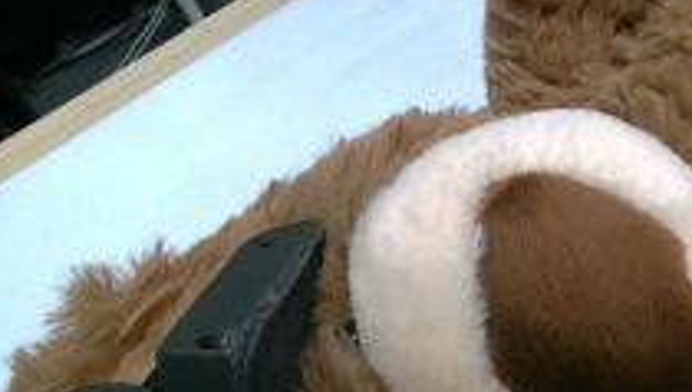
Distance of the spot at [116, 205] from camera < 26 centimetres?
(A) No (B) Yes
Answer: A
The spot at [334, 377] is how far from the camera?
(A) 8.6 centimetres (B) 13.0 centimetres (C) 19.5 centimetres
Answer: A
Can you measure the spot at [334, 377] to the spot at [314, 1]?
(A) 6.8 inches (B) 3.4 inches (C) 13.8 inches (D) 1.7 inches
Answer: C
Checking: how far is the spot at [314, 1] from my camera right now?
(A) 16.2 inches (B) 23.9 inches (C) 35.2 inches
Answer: A
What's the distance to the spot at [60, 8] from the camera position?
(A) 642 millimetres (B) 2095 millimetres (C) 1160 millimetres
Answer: B
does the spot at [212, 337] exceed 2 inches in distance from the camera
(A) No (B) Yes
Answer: B
